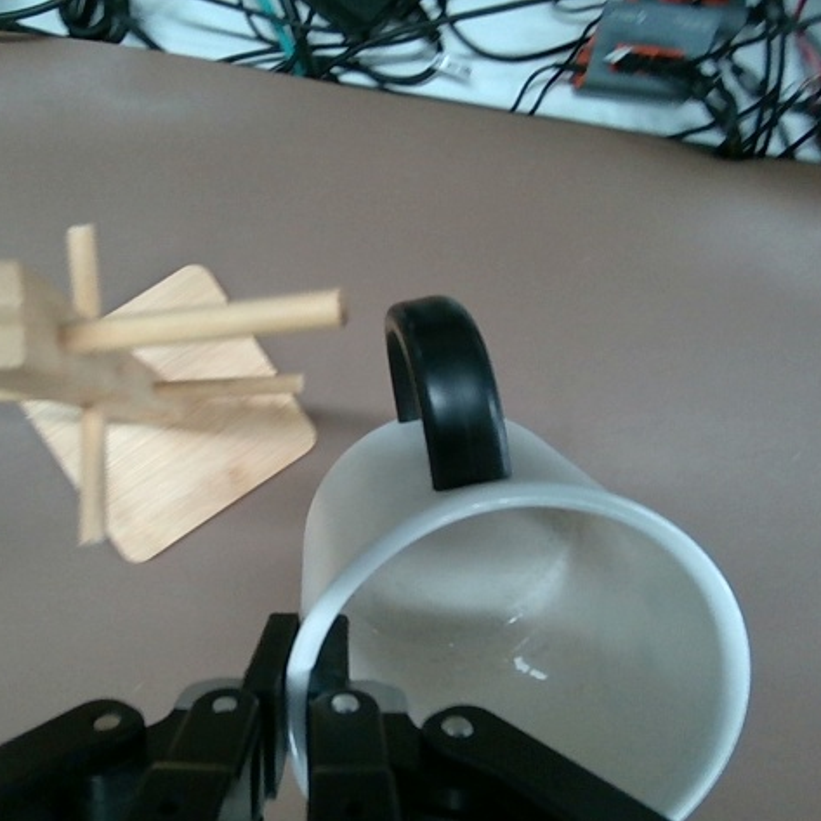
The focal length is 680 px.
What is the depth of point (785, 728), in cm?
53.1
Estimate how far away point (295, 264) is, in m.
0.502
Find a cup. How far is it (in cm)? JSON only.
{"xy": [504, 587], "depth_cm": 20.5}
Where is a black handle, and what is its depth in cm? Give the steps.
Position in the image: (441, 379)
Edges: (426, 297), (464, 484)
Span in the image = √((464 - 426)² + (484 - 297)²) = 191 px
True span ≈ 4.0 cm
Distance from the camera = focal length × true span / span in the image = 680 × 4.0 / 191 = 14.2 cm
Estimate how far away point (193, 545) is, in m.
0.481
